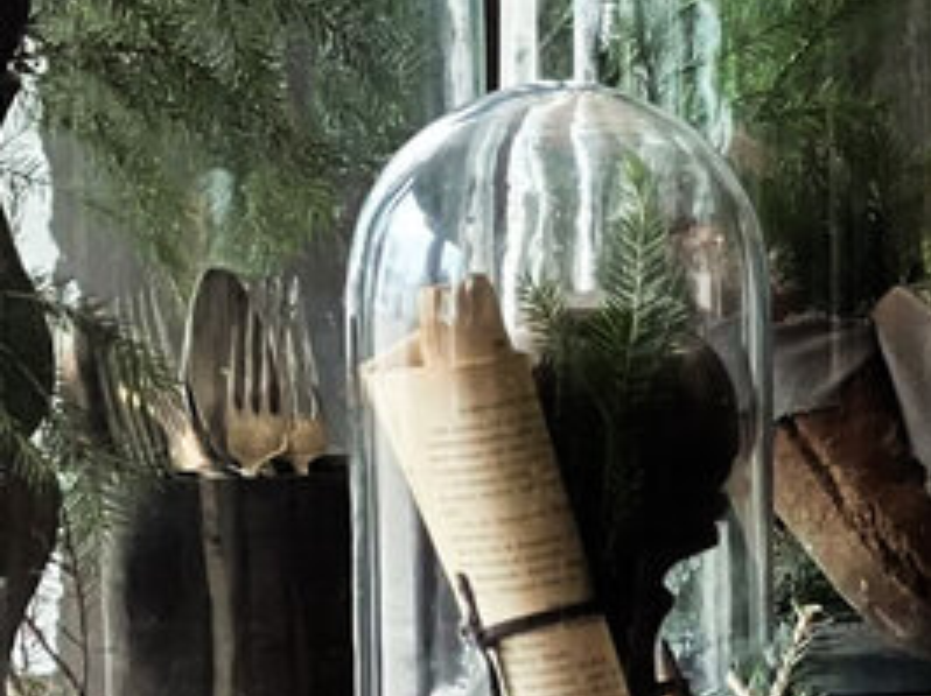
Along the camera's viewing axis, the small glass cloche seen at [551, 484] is 5 ft out.
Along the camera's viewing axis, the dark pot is 6 ft out.
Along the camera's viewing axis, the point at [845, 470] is 5 ft out.
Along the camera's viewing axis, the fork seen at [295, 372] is 6 ft out.
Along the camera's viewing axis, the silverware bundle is 6 ft out.
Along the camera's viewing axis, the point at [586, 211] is 5 ft out.
